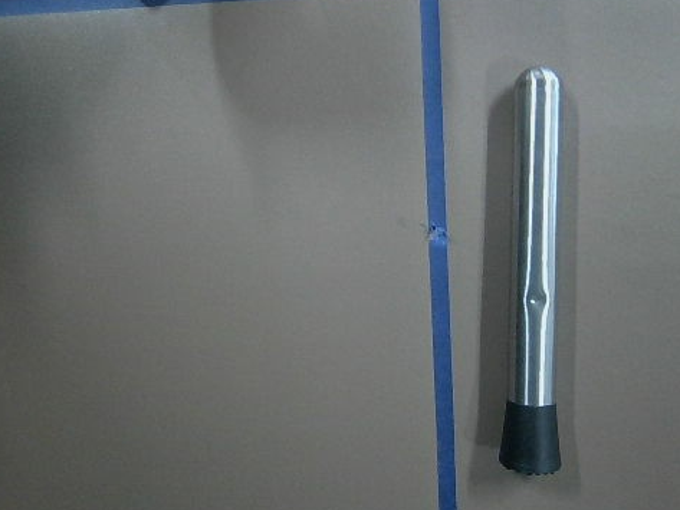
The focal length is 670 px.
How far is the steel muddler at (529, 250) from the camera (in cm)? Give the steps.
Physical size ≈ 20.5 cm
Edge pixels: (529, 69), (529, 474)
Apparent size = 474 - 69 = 405 px
Depth = focal length · physical size / apparent size = 670 · 20.5 / 405 = 33.9 cm
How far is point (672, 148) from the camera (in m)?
0.351
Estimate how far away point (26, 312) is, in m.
0.374
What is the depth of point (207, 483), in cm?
37.8
